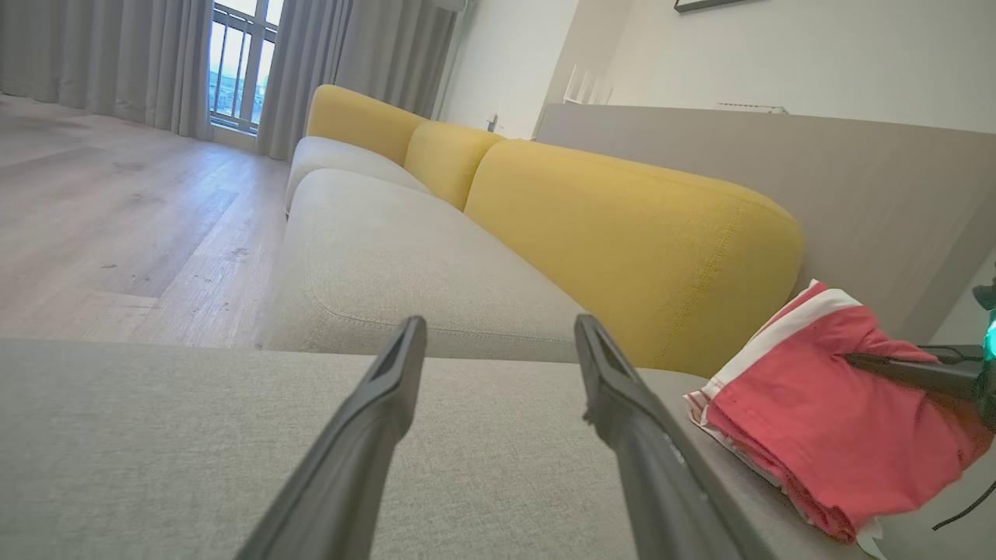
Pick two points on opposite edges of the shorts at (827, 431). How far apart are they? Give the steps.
Real size ≈ 15.3 cm
Edges: (780, 486), (906, 341)
Size in the image = sqrt((906 - 780)^2 + (486 - 341)^2) = 192 px
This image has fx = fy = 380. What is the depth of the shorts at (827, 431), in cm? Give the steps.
Depth = focal length * real size / size in the image = 380 * 15.3 / 192 = 30.3 cm
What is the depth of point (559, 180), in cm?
105.4
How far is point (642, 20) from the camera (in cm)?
165.2
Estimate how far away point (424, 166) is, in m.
2.12
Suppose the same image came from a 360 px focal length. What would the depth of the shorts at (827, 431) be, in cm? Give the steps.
Depth = focal length * real size / size in the image = 360 * 15.3 / 192 = 28.7 cm
